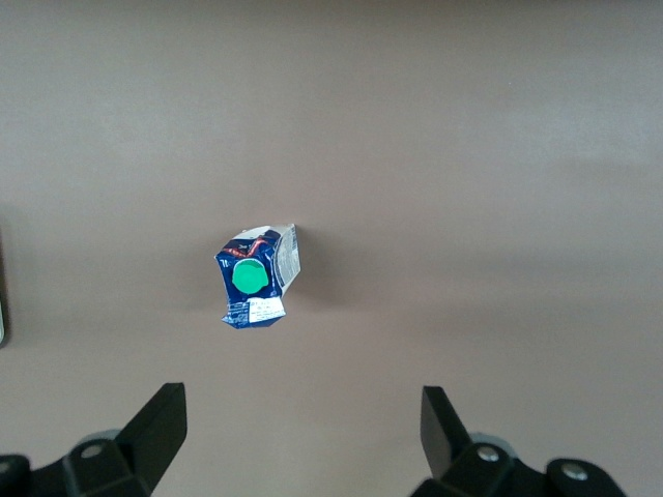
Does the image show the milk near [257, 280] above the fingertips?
yes

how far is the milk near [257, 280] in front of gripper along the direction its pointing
0.221 m

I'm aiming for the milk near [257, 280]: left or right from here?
left

